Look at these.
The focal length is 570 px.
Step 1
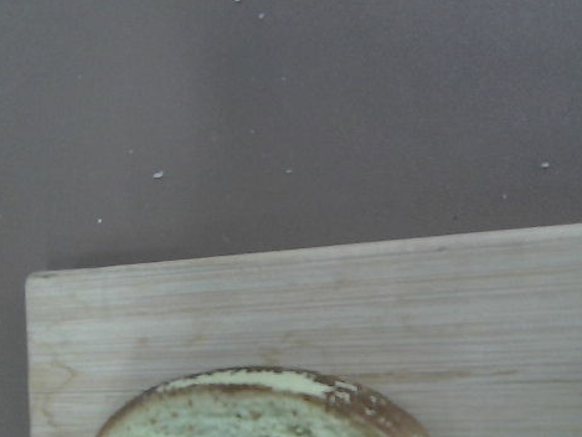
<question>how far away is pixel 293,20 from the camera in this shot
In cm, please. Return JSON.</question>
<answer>{"result_cm": 20}</answer>
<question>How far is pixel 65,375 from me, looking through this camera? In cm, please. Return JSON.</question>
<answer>{"result_cm": 20}</answer>
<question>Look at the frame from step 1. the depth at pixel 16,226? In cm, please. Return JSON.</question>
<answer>{"result_cm": 23}</answer>
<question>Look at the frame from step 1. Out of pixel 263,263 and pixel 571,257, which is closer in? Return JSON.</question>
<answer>{"result": "pixel 571,257"}</answer>
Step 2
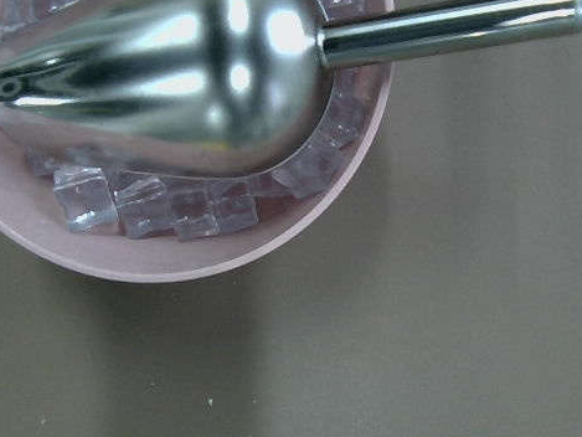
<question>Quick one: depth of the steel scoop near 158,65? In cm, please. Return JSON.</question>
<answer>{"result_cm": 23}</answer>
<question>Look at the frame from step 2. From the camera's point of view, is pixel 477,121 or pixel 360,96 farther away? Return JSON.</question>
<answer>{"result": "pixel 477,121"}</answer>
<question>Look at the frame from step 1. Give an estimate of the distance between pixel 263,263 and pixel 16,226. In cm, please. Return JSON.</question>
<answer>{"result_cm": 11}</answer>
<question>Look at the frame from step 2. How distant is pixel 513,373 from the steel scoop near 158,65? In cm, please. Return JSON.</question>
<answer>{"result_cm": 25}</answer>
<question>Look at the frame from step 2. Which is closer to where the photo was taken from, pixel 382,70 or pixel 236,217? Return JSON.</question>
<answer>{"result": "pixel 382,70"}</answer>
